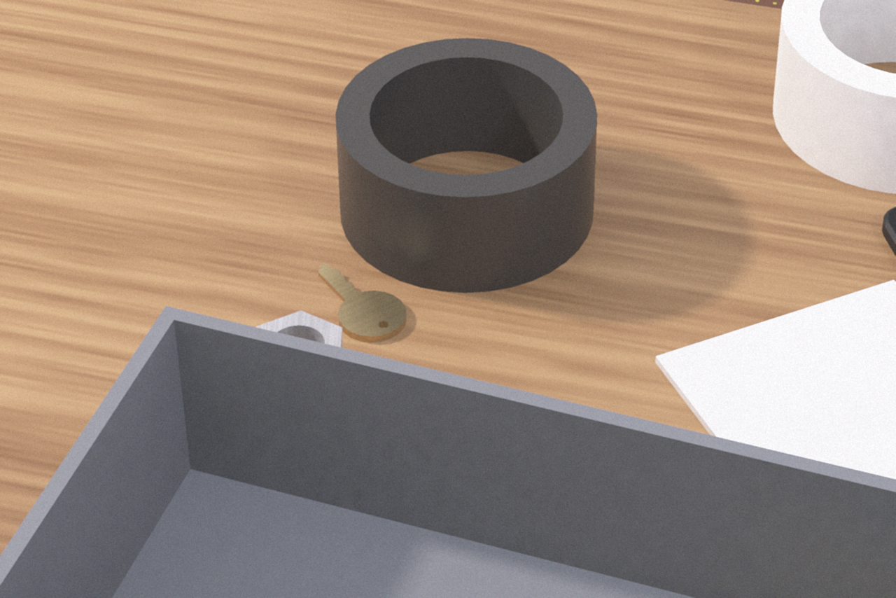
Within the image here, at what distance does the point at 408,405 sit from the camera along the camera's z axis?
84.1 centimetres

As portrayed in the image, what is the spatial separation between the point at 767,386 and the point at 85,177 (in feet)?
0.98

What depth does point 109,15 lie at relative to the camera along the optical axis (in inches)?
44.07

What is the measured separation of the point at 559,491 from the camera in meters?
0.84

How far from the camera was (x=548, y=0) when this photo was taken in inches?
44.30

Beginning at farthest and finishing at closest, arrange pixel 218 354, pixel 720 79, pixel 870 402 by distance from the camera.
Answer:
pixel 720 79
pixel 870 402
pixel 218 354

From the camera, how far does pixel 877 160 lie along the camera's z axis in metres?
1.01

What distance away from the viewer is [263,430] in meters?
0.88

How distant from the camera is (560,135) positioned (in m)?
0.97

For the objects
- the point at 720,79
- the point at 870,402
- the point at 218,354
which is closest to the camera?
the point at 218,354

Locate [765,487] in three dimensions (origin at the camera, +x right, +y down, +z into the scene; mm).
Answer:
(102, 61, 808)

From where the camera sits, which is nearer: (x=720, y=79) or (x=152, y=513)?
(x=152, y=513)

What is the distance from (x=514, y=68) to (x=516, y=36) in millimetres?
99

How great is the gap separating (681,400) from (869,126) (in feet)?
0.50

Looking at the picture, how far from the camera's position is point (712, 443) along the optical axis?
80.7 centimetres

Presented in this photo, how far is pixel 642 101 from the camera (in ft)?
3.50

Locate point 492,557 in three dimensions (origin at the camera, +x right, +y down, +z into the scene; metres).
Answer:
(0.015, 0.089, 0.868)

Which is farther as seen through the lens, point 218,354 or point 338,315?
point 338,315

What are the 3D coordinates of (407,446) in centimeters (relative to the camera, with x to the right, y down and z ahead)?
(-1.4, 5.0, 85.4)

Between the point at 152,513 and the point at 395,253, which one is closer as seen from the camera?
the point at 152,513

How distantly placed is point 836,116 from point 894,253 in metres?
0.06

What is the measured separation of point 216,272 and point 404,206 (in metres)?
0.08

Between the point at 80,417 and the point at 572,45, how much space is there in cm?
30.0
